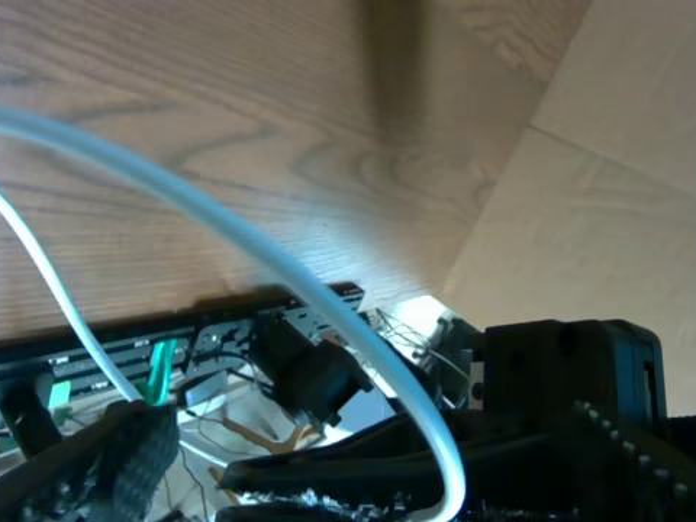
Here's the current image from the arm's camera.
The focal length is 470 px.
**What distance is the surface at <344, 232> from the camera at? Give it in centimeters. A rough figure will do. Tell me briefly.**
Close to 63cm.

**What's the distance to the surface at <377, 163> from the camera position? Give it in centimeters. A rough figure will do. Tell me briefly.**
Approximately 60cm.

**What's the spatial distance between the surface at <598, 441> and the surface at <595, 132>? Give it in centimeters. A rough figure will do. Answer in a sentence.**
My estimate is 88cm.

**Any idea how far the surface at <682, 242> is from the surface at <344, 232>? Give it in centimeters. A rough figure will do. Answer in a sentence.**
My estimate is 58cm.

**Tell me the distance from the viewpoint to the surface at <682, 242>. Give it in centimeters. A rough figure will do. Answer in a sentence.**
That's 76cm.

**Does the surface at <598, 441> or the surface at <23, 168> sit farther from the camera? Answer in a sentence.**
I think the surface at <23, 168>.

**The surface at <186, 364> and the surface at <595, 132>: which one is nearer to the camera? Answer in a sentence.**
The surface at <186, 364> sits closer.

